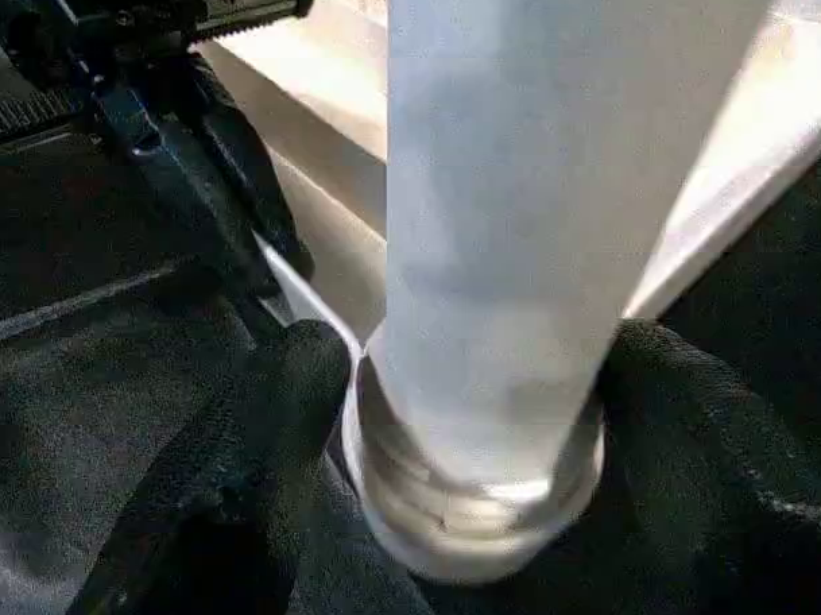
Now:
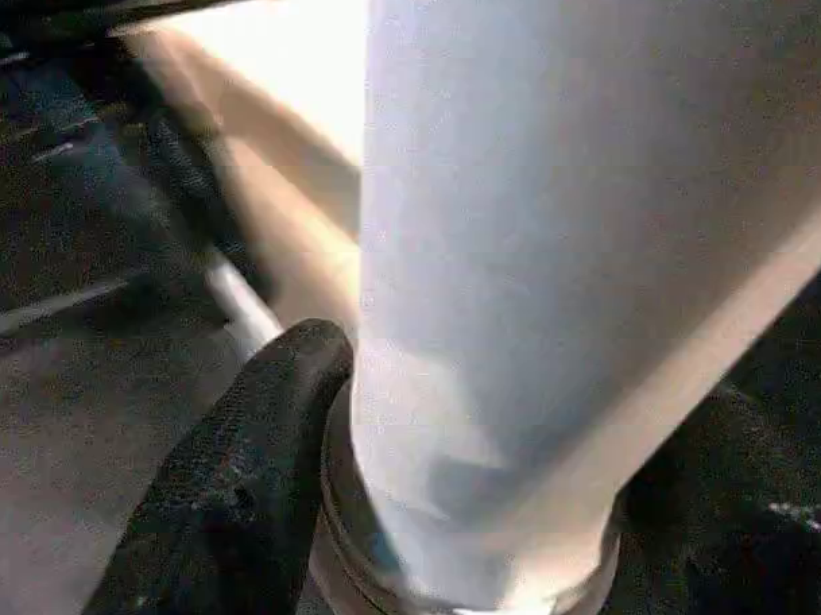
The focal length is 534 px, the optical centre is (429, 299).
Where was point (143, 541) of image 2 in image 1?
on the gripper
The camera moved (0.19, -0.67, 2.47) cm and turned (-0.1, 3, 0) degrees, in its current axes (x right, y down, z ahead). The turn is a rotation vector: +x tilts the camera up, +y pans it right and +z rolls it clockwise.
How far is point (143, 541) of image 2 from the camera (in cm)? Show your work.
Match in image 1: it moves with the camera, so can't triangulate
Depth by eye ≈ 5.7 cm
